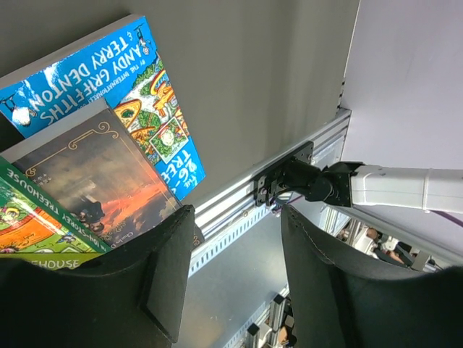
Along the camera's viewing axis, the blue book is 227 mm out.
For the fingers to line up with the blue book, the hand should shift 100 mm left.
